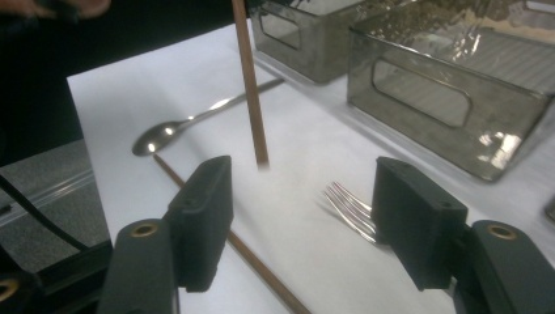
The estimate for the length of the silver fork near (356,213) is 1.7 inches.
